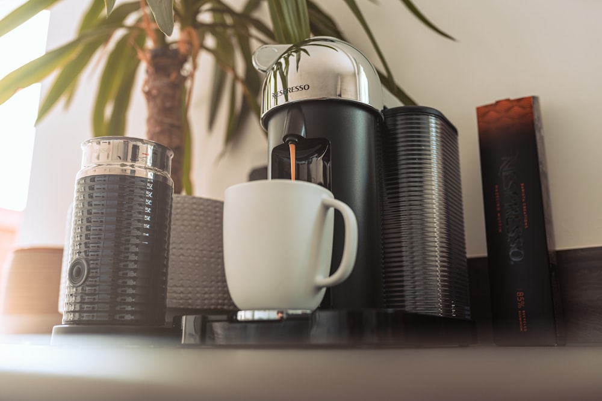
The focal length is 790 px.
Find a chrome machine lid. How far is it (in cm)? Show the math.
Pixel: (316, 74)
Opposite edges: (255, 67), (378, 77)
Size in pixels = sqrt((378 - 255)^2 + (77 - 67)^2) = 123 px
Physical size: about 10.8 cm
Distance = focal length * physical size / size in pixels = 790 * 10.8 / 123 = 69.4 cm
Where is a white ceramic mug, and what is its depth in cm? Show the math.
Pixel: (283, 243)
Opposite edges: (268, 308), (298, 181)
Size in pixels = sqrt((298 - 268)^2 + (308 - 181)^2) = 130 px
Physical size: about 10.1 cm
Distance = focal length * physical size / size in pixels = 790 * 10.1 / 130 = 61.4 cm
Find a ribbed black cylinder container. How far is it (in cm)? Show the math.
Pixel: (423, 214)
Opposite edges: (414, 106), (430, 314)
Size in pixels = sqrt((430 - 414)^2 + (314 - 106)^2) = 209 px
Physical size: about 18.7 cm
Distance = focal length * physical size / size in pixels = 790 * 18.7 / 209 = 70.7 cm
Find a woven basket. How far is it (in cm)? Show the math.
Pixel: (197, 256)
Opposite edges: (193, 197), (200, 308)
Size in pixels = sqrt((200 - 193)^2 + (308 - 197)^2) = 111 px
Physical size: about 11.6 cm
Distance = focal length * physical size / size in pixels = 790 * 11.6 / 111 = 82.6 cm
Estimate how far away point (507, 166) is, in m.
0.78
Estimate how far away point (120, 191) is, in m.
0.69
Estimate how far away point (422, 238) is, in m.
0.70
